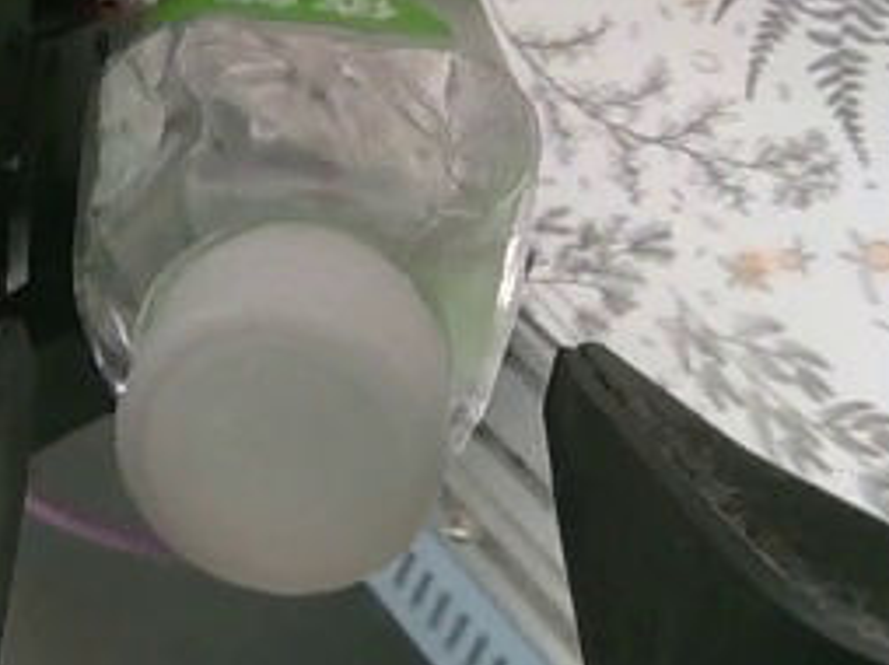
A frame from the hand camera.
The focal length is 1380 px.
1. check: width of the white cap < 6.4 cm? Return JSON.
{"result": true}
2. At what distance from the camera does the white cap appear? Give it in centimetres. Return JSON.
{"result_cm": 12.7}
